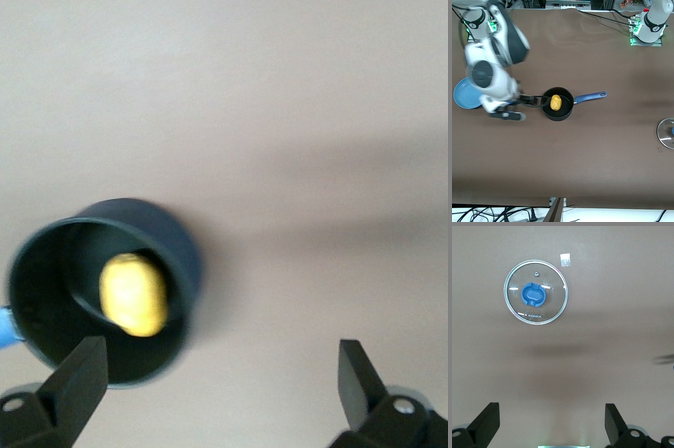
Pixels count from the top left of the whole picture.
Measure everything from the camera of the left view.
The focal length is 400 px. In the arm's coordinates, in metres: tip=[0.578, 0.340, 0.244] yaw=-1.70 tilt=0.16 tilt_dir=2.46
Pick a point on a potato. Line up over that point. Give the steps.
Potato: pixel (134, 294)
Spot straight below the gripper: (259, 202)
Gap right in the image ≈ -0.119 m
Gap up in the image ≈ -0.079 m
Image right, in the arm's axes = (cos(yaw), sin(yaw)) = (cos(-1.70), sin(-1.70)) = (-0.129, -0.992)
Image up, in the arm's axes = (-sin(yaw), cos(yaw)) = (0.992, -0.129)
Move = gap right × image right + gap up × image up = -0.119 × (-0.129, -0.992) + (-0.079) × (0.992, -0.129) = (-0.063, 0.128) m
Goal = tip + move = (0.578, 0.340) + (-0.063, 0.128) = (0.515, 0.468) m
Length of the move = √((-0.063)² + 0.128²) = 0.143 m
Lined up already (within 0.02 m)? 0.143 ≥ 0.02, so no
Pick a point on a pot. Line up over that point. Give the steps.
Pot: pixel (46, 296)
Spot straight below the gripper: (259, 202)
Gap right in the image ≈ -0.214 m
Gap up in the image ≈ -0.087 m
Image right, in the arm's axes = (cos(yaw), sin(yaw)) = (cos(-1.70), sin(-1.70)) = (-0.129, -0.992)
Image up, in the arm's axes = (-sin(yaw), cos(yaw)) = (0.992, -0.129)
Move = gap right × image right + gap up × image up = -0.214 × (-0.129, -0.992) + (-0.087) × (0.992, -0.129) = (-0.059, 0.224) m
Goal = tip + move = (0.578, 0.340) + (-0.059, 0.224) = (0.519, 0.564) m
Length of the move = √((-0.059)² + 0.224²) = 0.232 m
Lined up already (within 0.02 m)? 0.232 ≥ 0.02, so no
